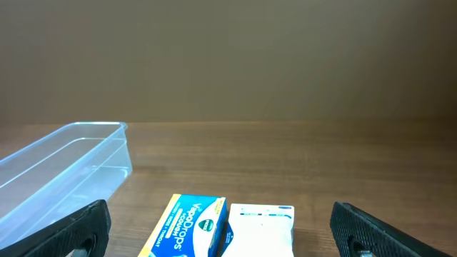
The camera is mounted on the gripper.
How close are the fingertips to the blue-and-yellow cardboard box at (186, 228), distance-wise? 0.212m.
